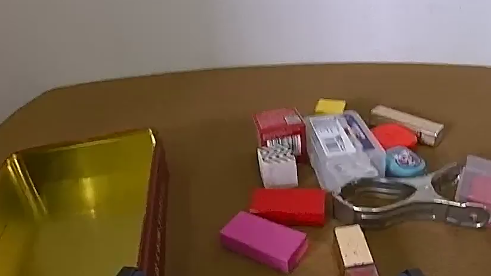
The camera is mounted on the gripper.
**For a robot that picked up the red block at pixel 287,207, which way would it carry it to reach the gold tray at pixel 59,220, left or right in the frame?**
left

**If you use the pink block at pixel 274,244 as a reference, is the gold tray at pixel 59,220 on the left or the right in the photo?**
left

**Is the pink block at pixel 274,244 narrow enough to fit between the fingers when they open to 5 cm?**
yep

